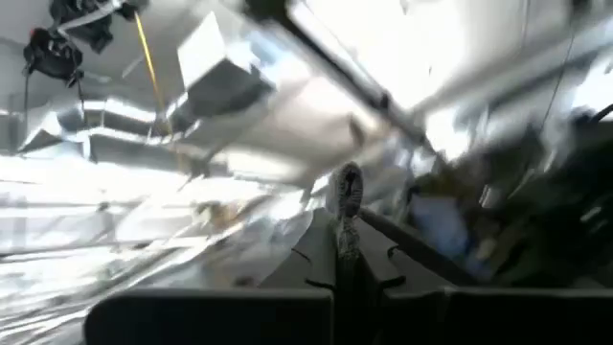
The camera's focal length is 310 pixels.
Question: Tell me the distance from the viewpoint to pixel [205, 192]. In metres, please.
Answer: 3.95 meters

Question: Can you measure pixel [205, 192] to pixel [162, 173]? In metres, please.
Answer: 0.59 meters

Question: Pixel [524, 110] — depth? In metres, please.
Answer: 3.24 meters

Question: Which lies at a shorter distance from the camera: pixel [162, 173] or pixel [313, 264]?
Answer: pixel [313, 264]

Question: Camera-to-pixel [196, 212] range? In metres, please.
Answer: 3.98 meters

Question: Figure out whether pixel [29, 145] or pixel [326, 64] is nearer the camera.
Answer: pixel [326, 64]

